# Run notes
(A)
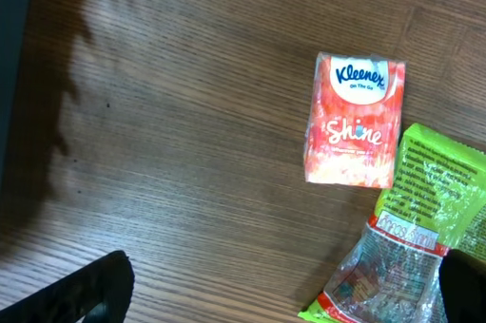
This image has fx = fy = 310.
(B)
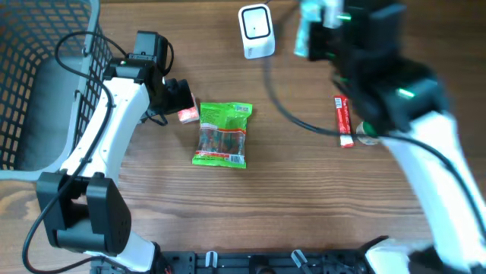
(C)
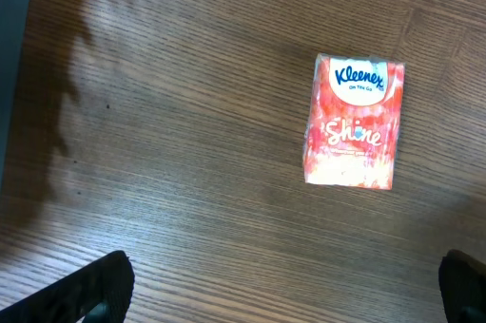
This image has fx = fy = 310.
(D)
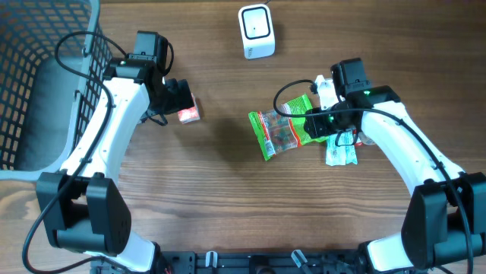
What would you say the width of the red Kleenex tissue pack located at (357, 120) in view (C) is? Around 2 inches, I'd say.
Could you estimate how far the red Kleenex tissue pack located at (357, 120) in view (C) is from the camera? That's 7 inches.
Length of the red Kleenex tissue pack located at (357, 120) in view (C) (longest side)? Looks like 3 inches.
